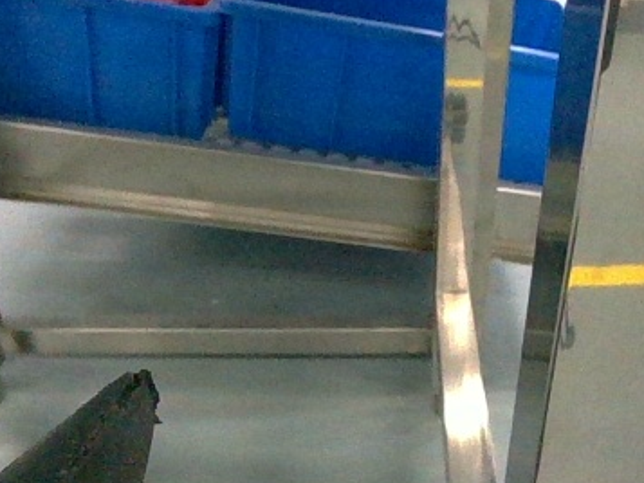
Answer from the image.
1. Compute the depth of pixel (x=477, y=181) in camera coordinates. A rough figure will do.
Estimated at 28 inches.
2. Does the gap between the lens and pixel (x=71, y=184) exceed 70 inches?
Nope
3. What's the camera depth reading for pixel (x=473, y=238)? A rough figure will do.
Close to 29 inches.
4. Can you see whether pixel (x=496, y=2) or pixel (x=374, y=141) is farther from the camera?
Pixel (x=374, y=141).
5. Quick one: depth of pixel (x=625, y=413)? A rough figure will do.
Its depth is about 8 inches.
